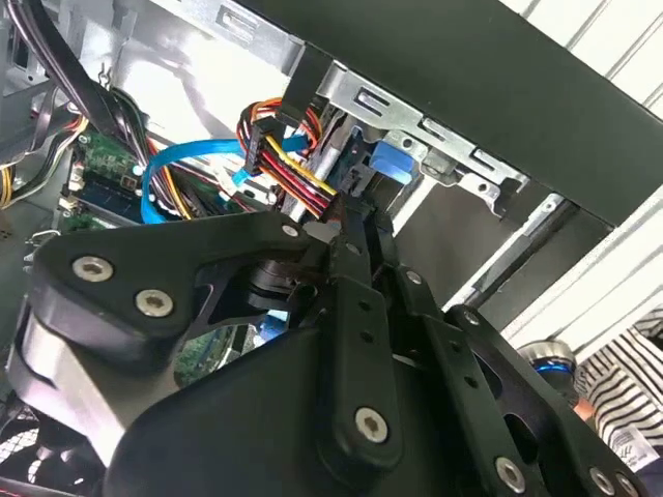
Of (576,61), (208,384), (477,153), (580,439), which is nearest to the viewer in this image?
(208,384)

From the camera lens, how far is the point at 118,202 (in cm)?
32.8

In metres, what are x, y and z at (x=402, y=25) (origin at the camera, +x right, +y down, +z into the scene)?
(0.022, -0.067, 0.123)

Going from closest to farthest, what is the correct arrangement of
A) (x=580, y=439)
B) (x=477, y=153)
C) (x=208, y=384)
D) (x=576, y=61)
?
1. (x=208, y=384)
2. (x=580, y=439)
3. (x=576, y=61)
4. (x=477, y=153)

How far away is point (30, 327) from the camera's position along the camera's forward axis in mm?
68

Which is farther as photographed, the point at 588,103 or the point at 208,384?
the point at 588,103

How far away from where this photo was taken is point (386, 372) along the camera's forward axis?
75 millimetres

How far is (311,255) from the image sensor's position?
115 mm

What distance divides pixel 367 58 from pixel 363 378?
10.0 cm

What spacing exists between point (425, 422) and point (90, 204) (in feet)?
1.100

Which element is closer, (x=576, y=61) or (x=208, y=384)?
(x=208, y=384)

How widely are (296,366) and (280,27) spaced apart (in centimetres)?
10.3

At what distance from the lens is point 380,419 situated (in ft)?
0.213

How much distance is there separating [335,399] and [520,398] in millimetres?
58

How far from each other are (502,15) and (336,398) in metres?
0.119

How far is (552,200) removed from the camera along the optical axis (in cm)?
16.2

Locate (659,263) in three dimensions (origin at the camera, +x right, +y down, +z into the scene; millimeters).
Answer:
(310, 16, 382)

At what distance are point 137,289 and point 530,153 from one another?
0.133 meters

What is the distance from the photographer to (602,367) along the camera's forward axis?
587 mm

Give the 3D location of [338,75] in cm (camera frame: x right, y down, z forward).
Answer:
(0.3, -5.6, 13.4)

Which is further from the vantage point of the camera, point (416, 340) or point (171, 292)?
point (416, 340)

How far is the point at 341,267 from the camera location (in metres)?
0.108

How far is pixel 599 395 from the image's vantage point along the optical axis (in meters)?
0.589
